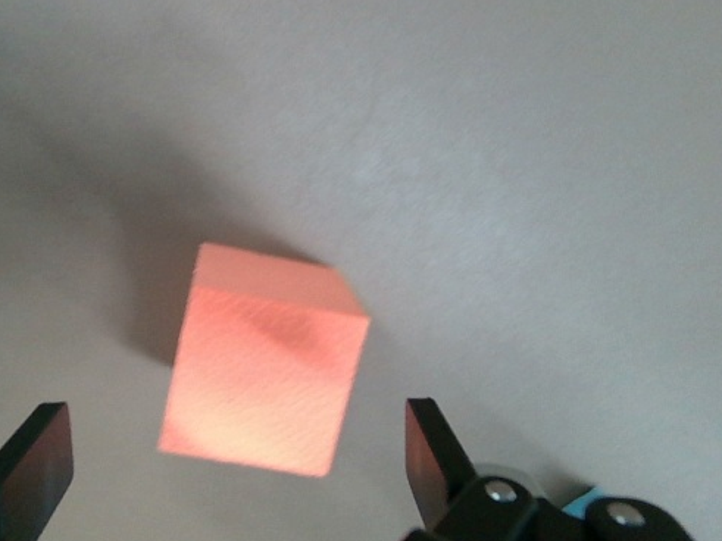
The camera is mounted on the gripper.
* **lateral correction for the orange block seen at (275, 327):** right
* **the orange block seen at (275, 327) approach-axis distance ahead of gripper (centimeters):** 2.4
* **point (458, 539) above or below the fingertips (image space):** below
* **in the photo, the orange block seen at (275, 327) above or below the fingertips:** above
